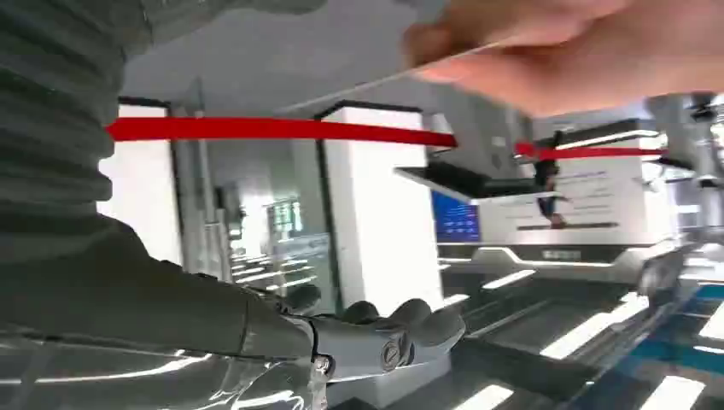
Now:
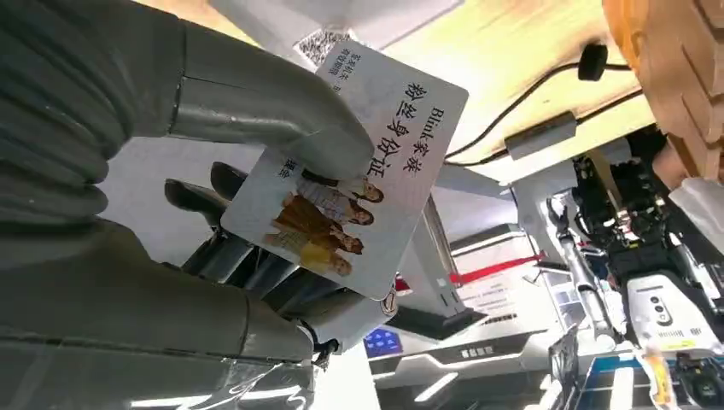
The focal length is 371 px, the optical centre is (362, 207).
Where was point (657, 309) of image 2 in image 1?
out of view
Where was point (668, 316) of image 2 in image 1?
out of view
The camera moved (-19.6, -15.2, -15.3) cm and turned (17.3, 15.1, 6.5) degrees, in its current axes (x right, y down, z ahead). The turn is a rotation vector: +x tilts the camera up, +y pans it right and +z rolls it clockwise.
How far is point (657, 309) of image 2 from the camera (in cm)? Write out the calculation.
In image 1: out of view, so can't triangulate
Depth by eye: about 161.0 cm
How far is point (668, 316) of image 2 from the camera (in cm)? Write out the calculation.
In image 1: out of view, so can't triangulate
Depth by eye: about 158.3 cm
